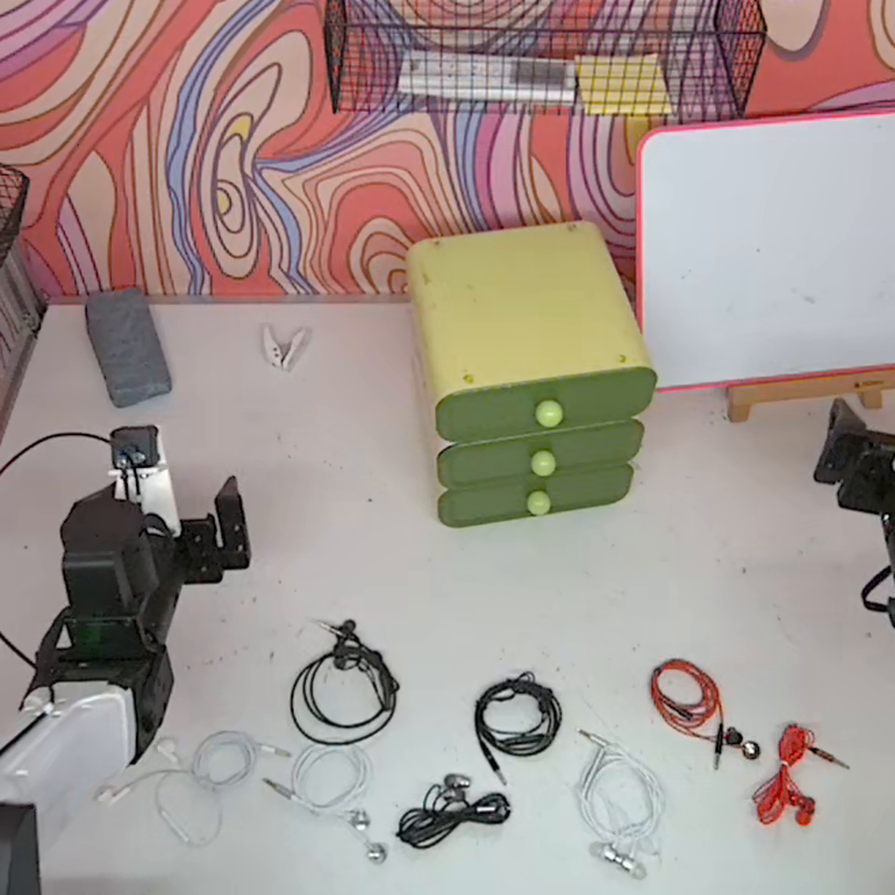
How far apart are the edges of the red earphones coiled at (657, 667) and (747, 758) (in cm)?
10.7
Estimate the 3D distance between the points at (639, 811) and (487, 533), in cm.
29.2
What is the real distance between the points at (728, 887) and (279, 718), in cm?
40.6
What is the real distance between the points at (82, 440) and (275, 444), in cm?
37.8
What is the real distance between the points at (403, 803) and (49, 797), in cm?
38.4
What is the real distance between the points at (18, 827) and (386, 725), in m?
0.47
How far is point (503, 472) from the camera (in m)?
0.94
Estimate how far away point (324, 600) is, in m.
0.98
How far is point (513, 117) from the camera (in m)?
1.08
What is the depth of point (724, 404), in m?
1.10
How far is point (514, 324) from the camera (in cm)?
90.8
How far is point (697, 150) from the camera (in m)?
0.98
